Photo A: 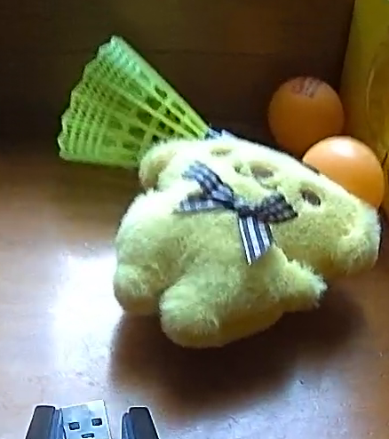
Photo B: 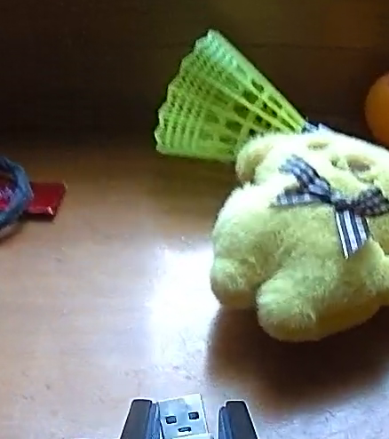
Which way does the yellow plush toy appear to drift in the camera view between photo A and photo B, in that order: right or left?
Right.
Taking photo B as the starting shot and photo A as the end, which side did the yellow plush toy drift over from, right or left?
Right.
